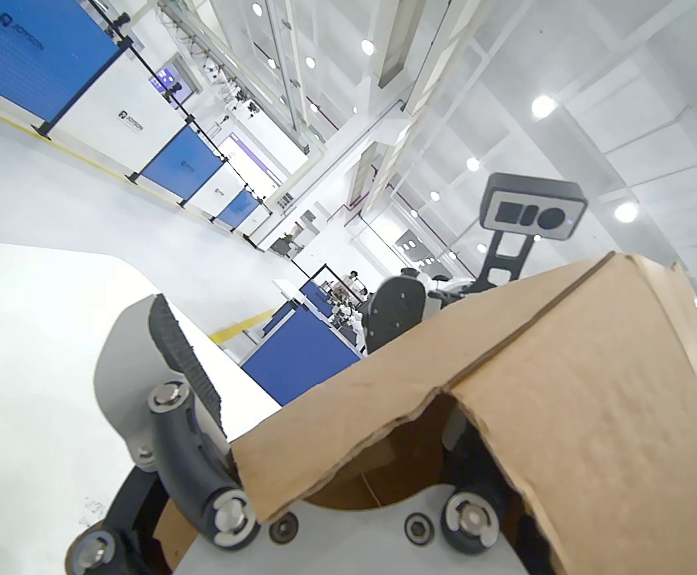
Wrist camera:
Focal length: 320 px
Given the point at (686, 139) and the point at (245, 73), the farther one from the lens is the point at (245, 73).
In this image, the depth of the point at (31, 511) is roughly 0.19 m.
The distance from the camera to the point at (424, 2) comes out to 3.84 m.
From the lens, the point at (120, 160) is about 3.62 m away.
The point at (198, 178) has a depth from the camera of 4.71 m.
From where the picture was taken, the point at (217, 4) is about 5.62 m away.
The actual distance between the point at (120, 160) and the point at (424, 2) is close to 4.05 m.
